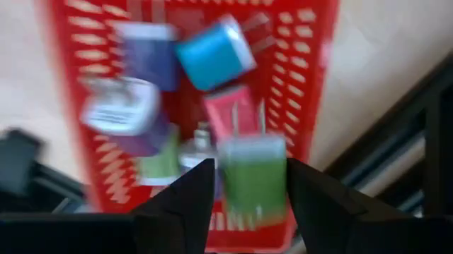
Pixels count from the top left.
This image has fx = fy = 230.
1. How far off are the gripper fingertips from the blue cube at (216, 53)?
It measures 2.4in.
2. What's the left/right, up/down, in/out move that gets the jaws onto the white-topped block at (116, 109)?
Move 2.5in left, 1.0in up and 0.4in forward.
